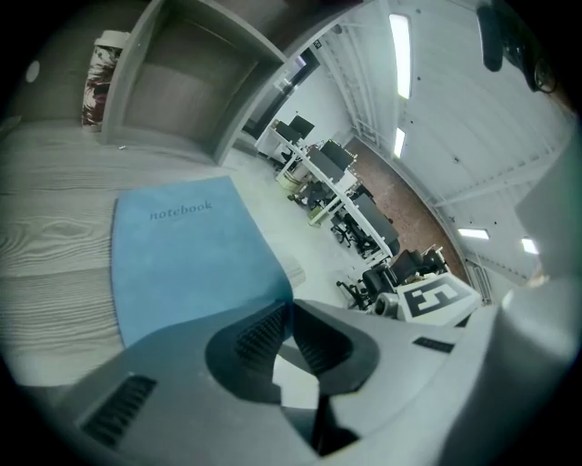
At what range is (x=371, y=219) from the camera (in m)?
1.806

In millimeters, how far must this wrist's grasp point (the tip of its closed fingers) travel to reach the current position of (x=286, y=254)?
143

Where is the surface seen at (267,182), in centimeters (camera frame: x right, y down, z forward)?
(-40.4, -94.7, 248.9)

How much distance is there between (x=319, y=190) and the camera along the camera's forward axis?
2.637 meters

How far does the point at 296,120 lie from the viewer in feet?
8.181

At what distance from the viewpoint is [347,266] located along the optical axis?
2.365 metres

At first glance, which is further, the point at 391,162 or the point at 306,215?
the point at 391,162

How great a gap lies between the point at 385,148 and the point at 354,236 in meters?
3.168

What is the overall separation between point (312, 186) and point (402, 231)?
312.9 cm

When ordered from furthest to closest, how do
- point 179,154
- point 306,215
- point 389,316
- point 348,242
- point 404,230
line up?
point 404,230 → point 348,242 → point 306,215 → point 179,154 → point 389,316

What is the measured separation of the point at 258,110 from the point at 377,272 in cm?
386.6

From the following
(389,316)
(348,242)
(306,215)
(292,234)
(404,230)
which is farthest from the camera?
(404,230)

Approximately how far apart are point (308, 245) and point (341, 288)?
30.84 inches

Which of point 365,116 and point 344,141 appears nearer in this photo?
point 365,116

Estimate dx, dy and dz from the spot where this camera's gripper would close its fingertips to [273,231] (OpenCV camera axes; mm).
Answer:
(-39, -55, 159)

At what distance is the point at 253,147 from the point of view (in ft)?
8.898

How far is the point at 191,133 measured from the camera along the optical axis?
0.917 feet

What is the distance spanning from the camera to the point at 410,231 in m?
3.287

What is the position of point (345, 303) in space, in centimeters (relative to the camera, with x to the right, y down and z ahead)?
(74.4, 94.6, 163.3)

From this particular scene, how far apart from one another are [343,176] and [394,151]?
9.068 ft

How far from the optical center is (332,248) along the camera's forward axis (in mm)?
2418

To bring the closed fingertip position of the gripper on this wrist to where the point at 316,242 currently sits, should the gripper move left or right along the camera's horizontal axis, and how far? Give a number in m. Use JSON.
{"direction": "right", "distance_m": 0.448}

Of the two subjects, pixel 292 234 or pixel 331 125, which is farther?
pixel 331 125

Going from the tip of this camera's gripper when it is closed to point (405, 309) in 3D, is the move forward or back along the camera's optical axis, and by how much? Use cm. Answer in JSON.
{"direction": "back", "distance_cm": 1.9}

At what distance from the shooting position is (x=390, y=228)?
1.681m

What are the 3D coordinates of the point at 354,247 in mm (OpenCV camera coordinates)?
(1666, 374, 3312)

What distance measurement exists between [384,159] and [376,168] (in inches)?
15.69
